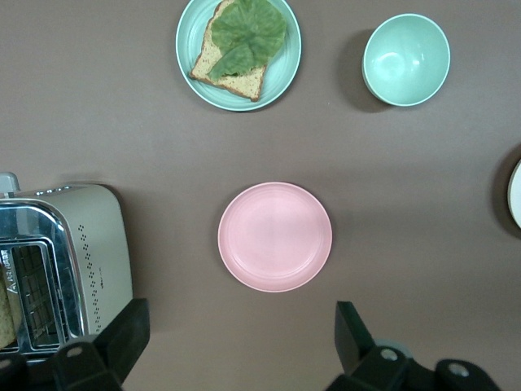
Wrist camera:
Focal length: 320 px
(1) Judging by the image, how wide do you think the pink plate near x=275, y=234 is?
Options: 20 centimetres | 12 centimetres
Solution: 20 centimetres
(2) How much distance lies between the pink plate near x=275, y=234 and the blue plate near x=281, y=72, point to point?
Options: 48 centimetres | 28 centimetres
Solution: 28 centimetres
